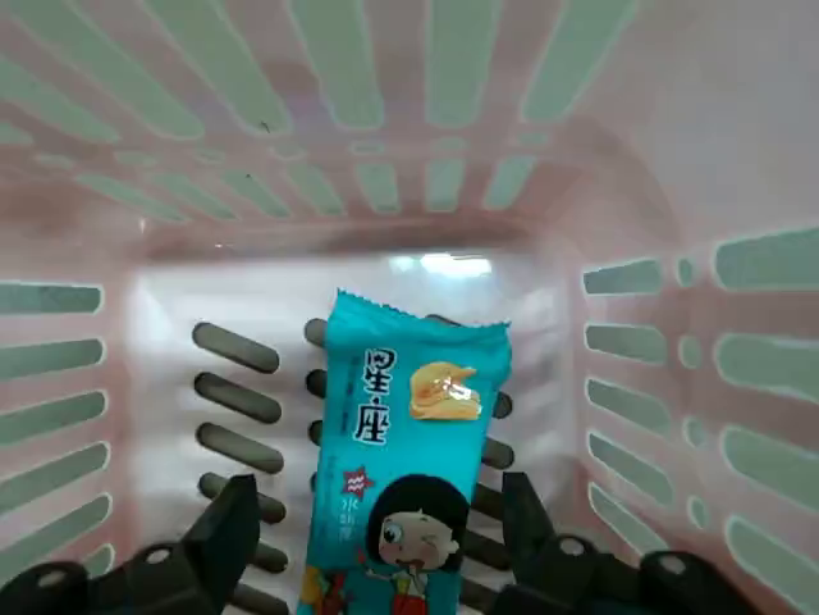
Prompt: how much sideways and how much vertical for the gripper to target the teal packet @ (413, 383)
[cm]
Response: 0.9 centimetres right; 3.5 centimetres up.

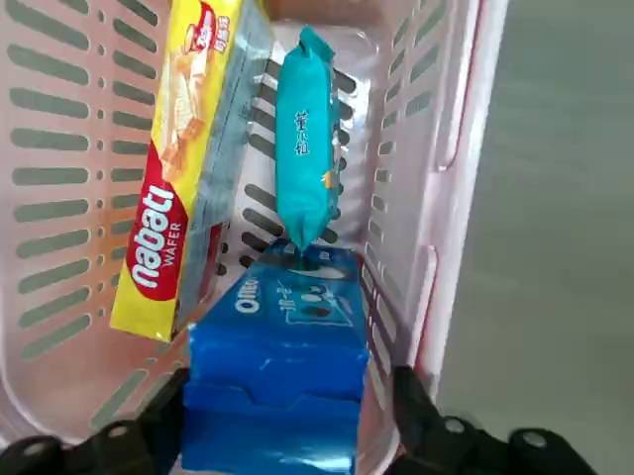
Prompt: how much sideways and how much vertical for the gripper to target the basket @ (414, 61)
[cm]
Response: 5.5 centimetres right; 13.6 centimetres up.

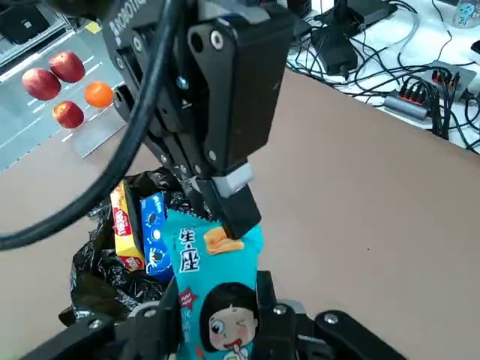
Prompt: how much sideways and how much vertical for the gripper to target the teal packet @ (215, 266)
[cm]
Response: 0.3 centimetres left; 1.8 centimetres up.

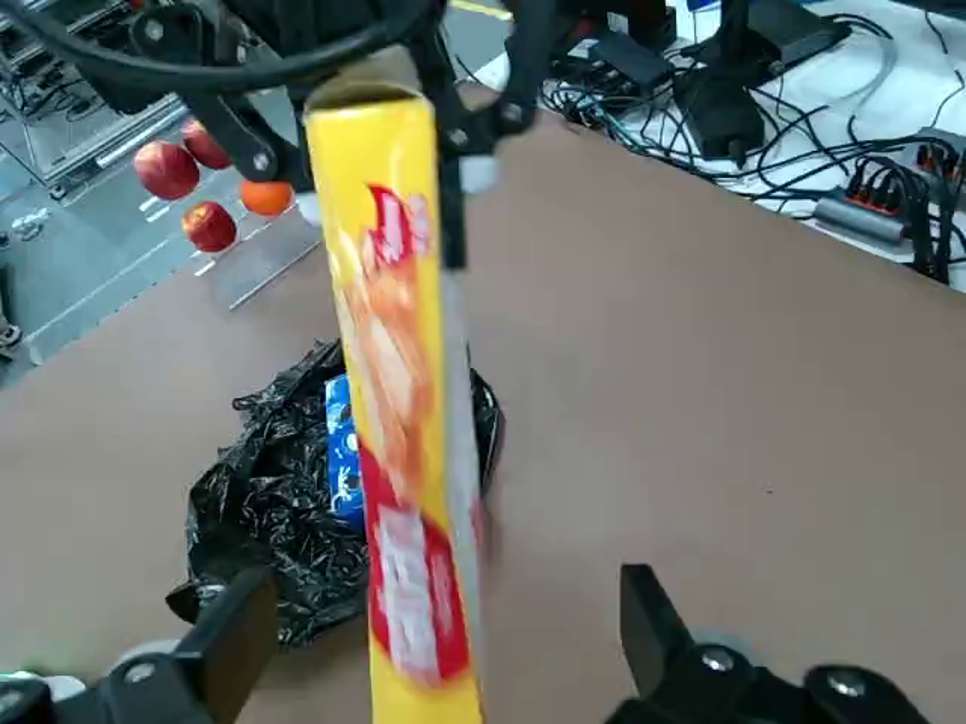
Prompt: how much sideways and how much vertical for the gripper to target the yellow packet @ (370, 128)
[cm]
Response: 2.6 centimetres left; 12.3 centimetres up.

